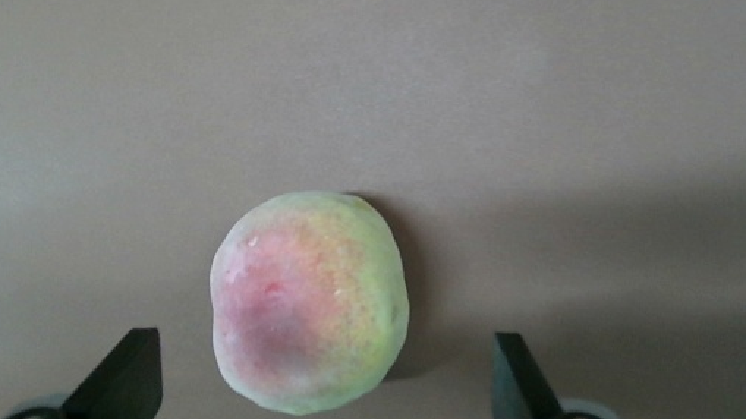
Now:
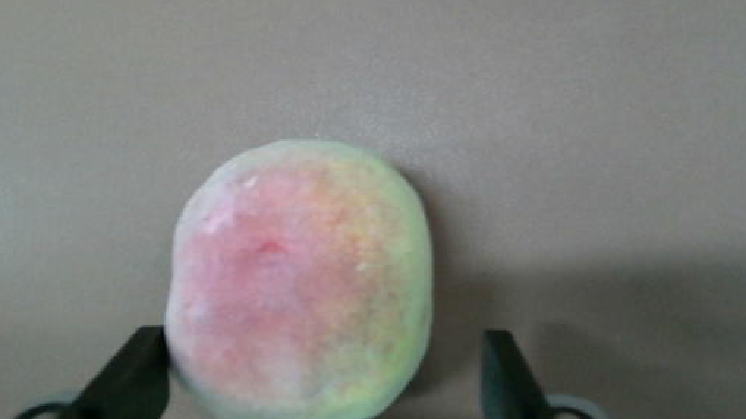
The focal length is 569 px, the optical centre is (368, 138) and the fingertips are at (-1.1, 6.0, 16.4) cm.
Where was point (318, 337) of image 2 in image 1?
[314, 345]
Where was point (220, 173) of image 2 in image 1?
[233, 233]
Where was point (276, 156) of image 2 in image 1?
[269, 217]
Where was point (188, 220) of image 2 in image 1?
[216, 272]
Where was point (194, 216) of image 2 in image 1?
[219, 269]
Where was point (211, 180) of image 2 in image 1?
[228, 240]
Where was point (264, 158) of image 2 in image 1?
[261, 220]
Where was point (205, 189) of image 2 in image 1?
[224, 248]
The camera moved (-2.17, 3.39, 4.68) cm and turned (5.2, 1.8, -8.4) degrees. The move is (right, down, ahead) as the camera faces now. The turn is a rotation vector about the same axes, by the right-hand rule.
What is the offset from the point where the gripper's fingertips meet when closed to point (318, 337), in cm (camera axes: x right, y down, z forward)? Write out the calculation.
Same point in image 1: (314, 345)
Lens distortion: small
With the camera's turn undone = (314, 345) rotated by (-5.2, -1.8, 8.4) degrees = (259, 394)
Parallax in x = 259 - 318 = -59 px
Pixels from centre = 259 - 368 = -109 px
Depth = (focal length * move right - pixels from centre * move ahead) / parallax = (569 * (-2.17) - (-109) * 4.68) / (-59) = (-1234.73 - (-510.12)) / (-59) = -724.61 / (-59) = 12.3 cm
Right of the camera = (x - centre x) * depth / focal length = (318 - 368) * 12.3 / 569 = -1.1 cm
Down from the camera = (y - centre y) * depth / focal length = (337 - 138) * 12.3 / 569 = 4.3 cm
From the fingertips = (right, down, depth) - fingertips = (-1.1, 4.3, 12.3) - (-1.1, 6.0, 16.4) = (0.0, -1.7, -4.1) cm
Would the fingertips close on that exact spot? no
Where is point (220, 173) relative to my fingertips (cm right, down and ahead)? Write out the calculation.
Same point in image 1: (233, 233)
Lens distortion: small
With the camera's turn undone = (233, 233) rotated by (-5.2, -1.8, 8.4) degrees = (195, 265)
Parallax in y = 265 - 173 = 92 px
Pixels from centre = 265 - 138 = 127 px
Depth = (focal length * move down - pixels from centre * move ahead) / parallax = (569 * 3.39 - 127 * 4.68) / 92 = (1928.91 - 594.36) / 92 = 1334.55 / 92 = 14.5 cm
Right of the camera = (x - centre x) * depth / focal length = (220 - 368) * 14.5 / 569 = -3.8 cm
Down from the camera = (y - centre y) * depth / focal length = (173 - 138) * 14.5 / 569 = 0.9 cm
From the fingertips = (right, down, depth) - fingertips = (-3.8, 0.9, 14.5) - (-1.1, 6.0, 16.4) = (-2.7, -5.1, -1.9) cm
Would the fingertips close on that exact spot? no
